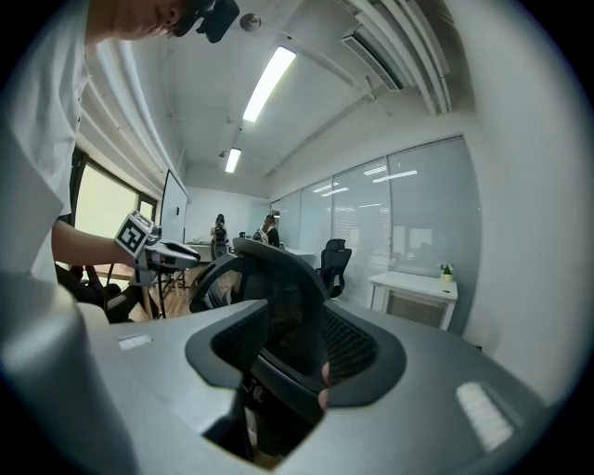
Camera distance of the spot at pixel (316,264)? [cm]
280.1 centimeters.
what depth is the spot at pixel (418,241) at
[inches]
51.5 inches.
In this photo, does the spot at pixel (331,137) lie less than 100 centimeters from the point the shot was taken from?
No.
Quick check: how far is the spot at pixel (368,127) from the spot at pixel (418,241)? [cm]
186.0 centimeters.
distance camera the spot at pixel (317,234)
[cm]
278.9 centimeters.
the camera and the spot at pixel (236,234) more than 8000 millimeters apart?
No.
